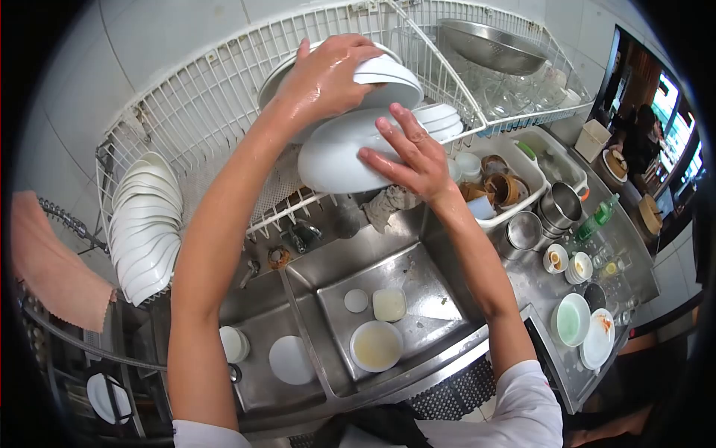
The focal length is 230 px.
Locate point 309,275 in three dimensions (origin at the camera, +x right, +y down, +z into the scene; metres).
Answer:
(-0.262, 0.216, 1.088)

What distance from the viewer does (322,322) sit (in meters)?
1.011

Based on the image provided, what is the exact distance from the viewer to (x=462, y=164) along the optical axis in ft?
2.658

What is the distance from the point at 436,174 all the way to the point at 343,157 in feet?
0.381

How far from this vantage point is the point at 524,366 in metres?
0.214

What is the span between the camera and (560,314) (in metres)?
0.513

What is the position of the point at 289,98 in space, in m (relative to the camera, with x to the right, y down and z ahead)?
(-0.068, -0.123, 0.181)

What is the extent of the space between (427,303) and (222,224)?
101.5 cm

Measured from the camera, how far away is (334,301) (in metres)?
1.074

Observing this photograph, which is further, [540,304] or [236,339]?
[236,339]

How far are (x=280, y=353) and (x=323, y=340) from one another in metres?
0.216

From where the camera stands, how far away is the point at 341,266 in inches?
43.37

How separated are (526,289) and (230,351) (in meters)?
1.298

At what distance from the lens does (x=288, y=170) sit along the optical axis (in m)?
0.412

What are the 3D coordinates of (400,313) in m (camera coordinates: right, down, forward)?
(0.176, 0.381, 1.001)

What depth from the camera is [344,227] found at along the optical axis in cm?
82.9

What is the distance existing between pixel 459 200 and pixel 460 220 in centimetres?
2.9

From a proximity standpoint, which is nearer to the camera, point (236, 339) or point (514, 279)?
point (514, 279)

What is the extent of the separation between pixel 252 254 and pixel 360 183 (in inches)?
27.87

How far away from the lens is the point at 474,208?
63.0 cm
